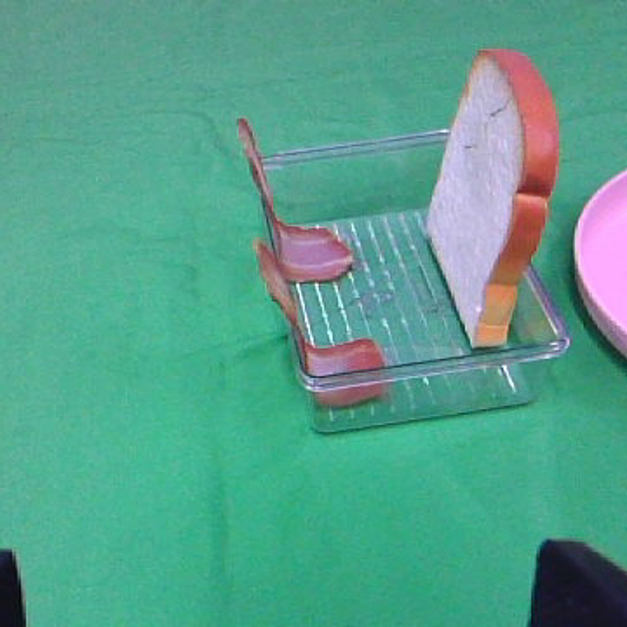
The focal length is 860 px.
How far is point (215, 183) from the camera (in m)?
0.59
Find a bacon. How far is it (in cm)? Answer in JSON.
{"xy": [314, 253], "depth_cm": 52.9}
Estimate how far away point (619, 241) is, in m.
0.52
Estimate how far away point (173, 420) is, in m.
0.46
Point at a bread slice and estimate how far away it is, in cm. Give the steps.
Position in the image: (488, 213)
Edges: (460, 317), (529, 59)
Size in pixels = √((529 - 460)² + (317 - 59)²) = 267 px
Real size ≈ 13.3 cm
Distance from the camera = focal length × real size / size in pixels = 860 × 13.3 / 267 = 42.8 cm
